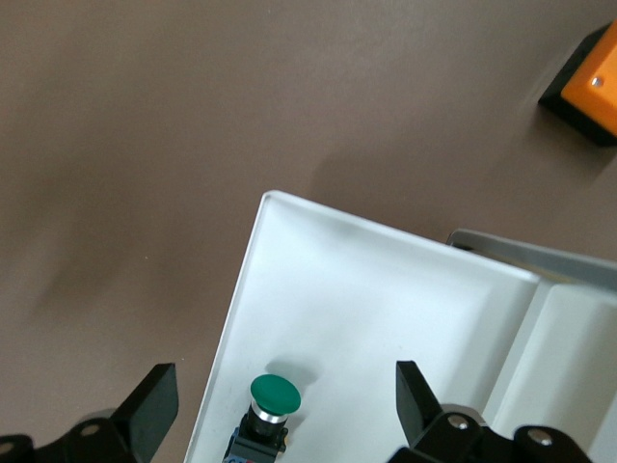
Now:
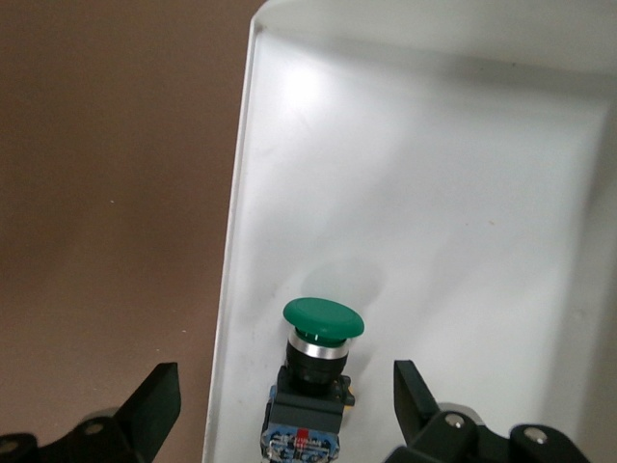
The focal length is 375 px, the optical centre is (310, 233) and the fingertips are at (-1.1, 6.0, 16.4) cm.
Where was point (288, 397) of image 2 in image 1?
[244, 440]
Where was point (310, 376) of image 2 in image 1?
[260, 430]
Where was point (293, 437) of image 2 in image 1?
out of view
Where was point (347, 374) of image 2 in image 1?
[287, 427]
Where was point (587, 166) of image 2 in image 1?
[471, 323]
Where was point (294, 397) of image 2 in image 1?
[248, 441]
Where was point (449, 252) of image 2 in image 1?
[368, 361]
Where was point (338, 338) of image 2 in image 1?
[281, 412]
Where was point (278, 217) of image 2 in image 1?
[260, 318]
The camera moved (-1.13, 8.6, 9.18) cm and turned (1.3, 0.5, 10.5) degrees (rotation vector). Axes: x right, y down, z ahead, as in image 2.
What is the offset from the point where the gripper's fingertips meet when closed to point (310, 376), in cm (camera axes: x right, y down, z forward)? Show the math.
In image 1: (260, 430)
Lens distortion: small
Corrected for the turn = (260, 430) rotated by (-1.3, -0.5, -10.5) degrees = (294, 447)
Disparity in y = 447 − 376 = 71 px
Pixels from centre = 447 − 233 = 214 px
Depth = (focal length × move down − pixels from centre × move ahead) / disparity = (375 × 8.6 − 214 × 9.18) / 71 = (3225 − 1964.52) / 71 = 1260.48 / 71 = 17.8 cm
Right of the camera = (x − centre x) × depth / focal length = (310 − 310) × 17.8 / 375 = 0.0 cm
Down from the camera = (y − centre y) × depth / focal length = (376 − 233) × 17.8 / 375 = 6.8 cm
Offset = (right, down, depth) − fingertips = (0.0, 6.8, 17.8) − (-1.1, 6.0, 16.4) = (1.1, 0.8, 1.4) cm
Is that point where the fingertips would close? maybe
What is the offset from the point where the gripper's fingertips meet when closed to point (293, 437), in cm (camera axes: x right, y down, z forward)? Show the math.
In image 1: out of view, so can't triangulate
Estimated depth ≈ 17.1 cm
Right of the camera = (x − centre x) × depth / focal length = (293 − 310) × 17.1 / 375 = -0.8 cm
Down from the camera = (y − centre y) × depth / focal length = (437 − 233) × 17.1 / 375 = 9.3 cm
Offset = (right, down, depth) − fingertips = (-0.8, 9.3, 17.1) − (-1.1, 6.0, 16.4) = (0.3, 3.3, 0.7) cm
Is that point where the fingertips would close? no
